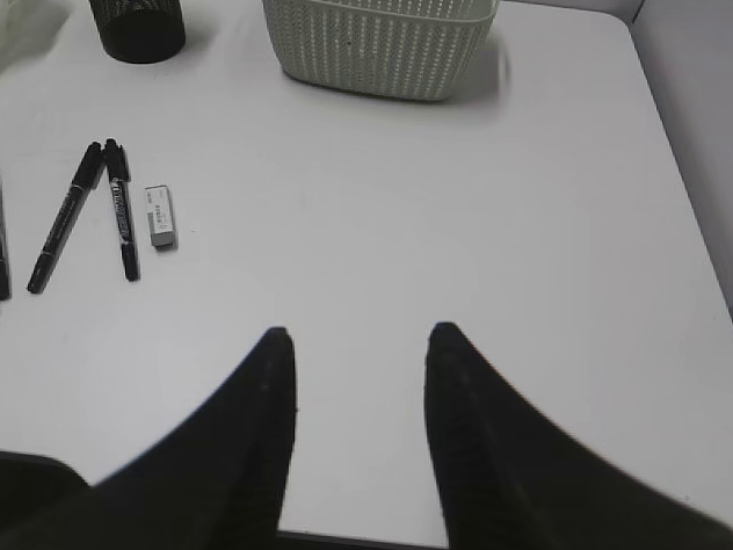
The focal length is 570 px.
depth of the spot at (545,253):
0.417 m
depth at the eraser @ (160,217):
0.396 m
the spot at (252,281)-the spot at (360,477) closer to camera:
the spot at (360,477)
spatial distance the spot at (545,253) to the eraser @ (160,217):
0.276 m
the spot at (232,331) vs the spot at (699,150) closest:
the spot at (232,331)
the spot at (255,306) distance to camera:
0.374 m
